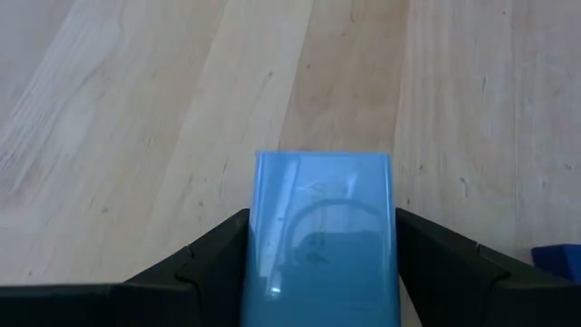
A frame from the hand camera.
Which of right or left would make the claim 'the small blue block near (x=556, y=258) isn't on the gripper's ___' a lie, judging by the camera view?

Right.

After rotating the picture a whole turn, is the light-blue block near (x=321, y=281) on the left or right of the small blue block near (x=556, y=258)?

Left.

